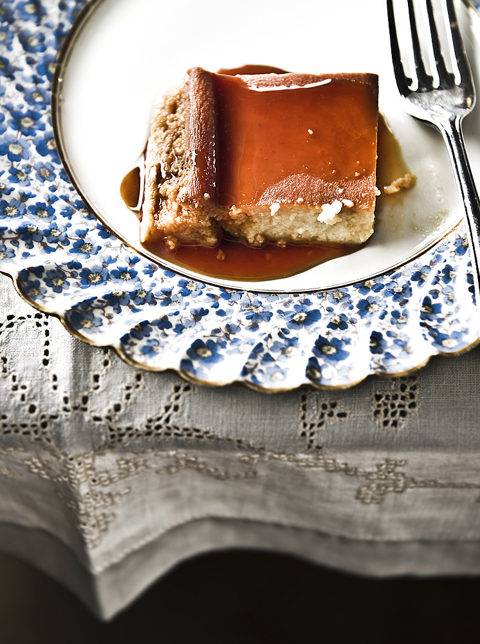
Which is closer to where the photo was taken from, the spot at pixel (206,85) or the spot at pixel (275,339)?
the spot at pixel (275,339)
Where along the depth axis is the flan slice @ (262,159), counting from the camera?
approx. 216 mm
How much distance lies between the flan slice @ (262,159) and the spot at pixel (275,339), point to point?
approx. 56 mm
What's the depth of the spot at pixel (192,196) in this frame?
approx. 214 mm
